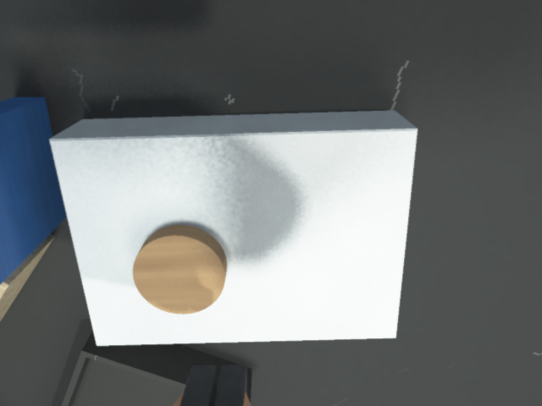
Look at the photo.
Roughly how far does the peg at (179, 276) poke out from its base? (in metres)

Roughly 0.007m

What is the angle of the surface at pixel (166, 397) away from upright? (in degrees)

Roughly 90 deg

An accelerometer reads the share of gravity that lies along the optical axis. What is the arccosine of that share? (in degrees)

Roughly 23 deg

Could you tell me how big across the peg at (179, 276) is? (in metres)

Roughly 0.027m

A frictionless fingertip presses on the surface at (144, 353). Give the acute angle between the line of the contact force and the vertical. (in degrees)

Roughly 90 deg

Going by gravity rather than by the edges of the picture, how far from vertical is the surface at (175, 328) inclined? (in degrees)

Roughly 90 deg

